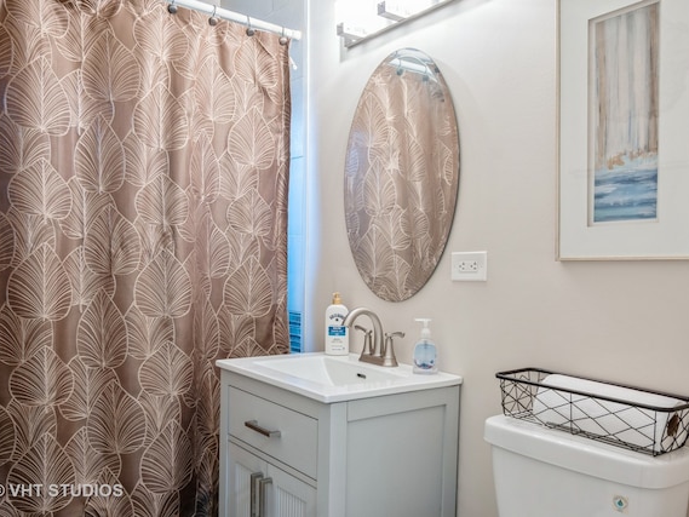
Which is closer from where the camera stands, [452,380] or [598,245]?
[598,245]

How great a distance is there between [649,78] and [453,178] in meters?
0.58

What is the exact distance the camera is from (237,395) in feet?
6.02

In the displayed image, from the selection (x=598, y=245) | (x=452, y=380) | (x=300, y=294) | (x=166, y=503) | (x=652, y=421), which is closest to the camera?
(x=652, y=421)

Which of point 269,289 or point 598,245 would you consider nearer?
point 598,245

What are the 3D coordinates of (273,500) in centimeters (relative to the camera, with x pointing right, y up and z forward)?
(-19, -66, 165)

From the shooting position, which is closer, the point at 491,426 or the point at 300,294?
the point at 491,426

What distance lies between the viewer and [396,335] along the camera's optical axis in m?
1.91

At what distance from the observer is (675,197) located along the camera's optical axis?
1.25 metres

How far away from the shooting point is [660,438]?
1.15 metres

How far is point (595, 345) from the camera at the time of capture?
1.40m

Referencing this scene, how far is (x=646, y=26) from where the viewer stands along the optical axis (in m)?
1.30

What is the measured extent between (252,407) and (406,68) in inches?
44.8

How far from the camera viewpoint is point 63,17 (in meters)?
1.87

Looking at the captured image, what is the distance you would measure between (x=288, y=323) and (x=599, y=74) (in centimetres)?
142

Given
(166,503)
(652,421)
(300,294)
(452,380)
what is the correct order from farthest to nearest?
1. (300,294)
2. (166,503)
3. (452,380)
4. (652,421)

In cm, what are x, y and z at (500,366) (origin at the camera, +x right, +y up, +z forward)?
(41, -29, 161)

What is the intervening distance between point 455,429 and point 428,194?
26.9 inches

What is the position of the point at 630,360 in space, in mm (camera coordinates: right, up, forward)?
(626, -223, 1337)

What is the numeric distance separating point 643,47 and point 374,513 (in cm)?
124

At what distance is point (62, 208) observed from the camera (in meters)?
1.86

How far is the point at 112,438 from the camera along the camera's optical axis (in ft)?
6.42

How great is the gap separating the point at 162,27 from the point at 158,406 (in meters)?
1.26
